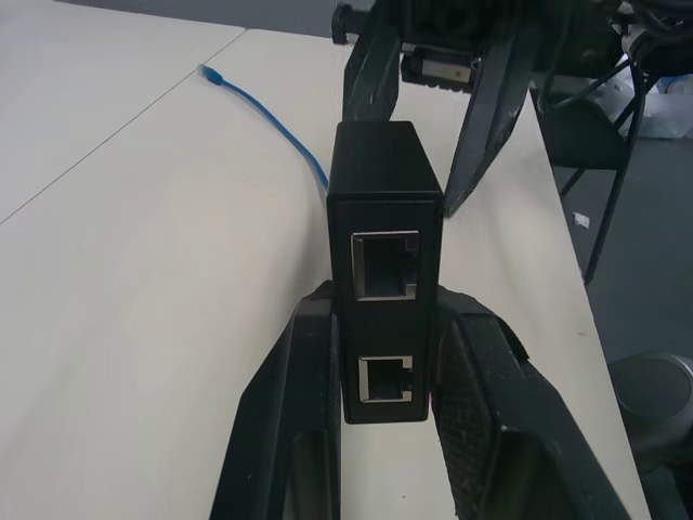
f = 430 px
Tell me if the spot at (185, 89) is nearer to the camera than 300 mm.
no
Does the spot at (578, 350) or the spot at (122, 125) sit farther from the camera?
the spot at (122, 125)
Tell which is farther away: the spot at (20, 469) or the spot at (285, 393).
the spot at (20, 469)
